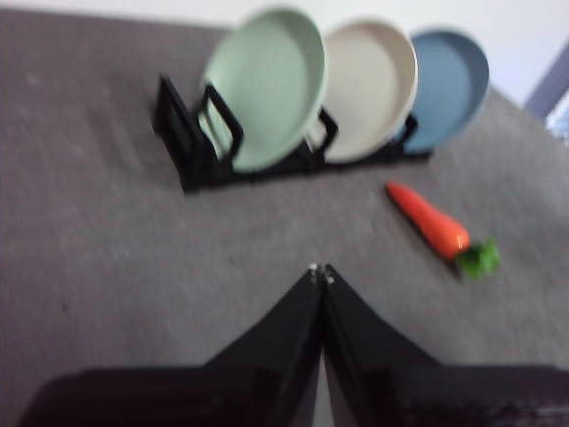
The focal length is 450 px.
> Scanning sideways across the image, starting from which edge, right or left, would the carrot turn up later?
Left.
> Hit the carrot from its right side, as seen in the image: would it move toward the picture's middle?
Yes.
